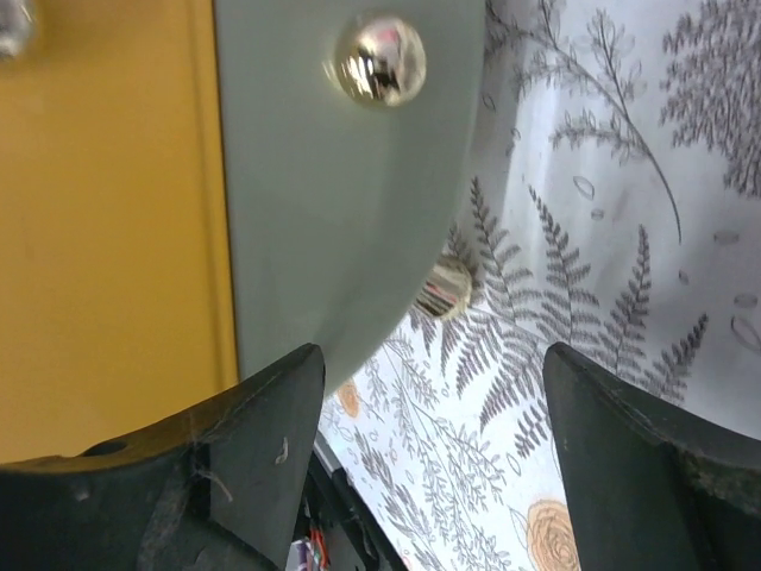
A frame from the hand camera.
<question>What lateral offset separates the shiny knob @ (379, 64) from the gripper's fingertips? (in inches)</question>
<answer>left by 0.5 inches</answer>
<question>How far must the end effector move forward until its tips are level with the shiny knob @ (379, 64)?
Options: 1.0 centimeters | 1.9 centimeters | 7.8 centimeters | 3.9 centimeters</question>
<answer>3.9 centimeters</answer>
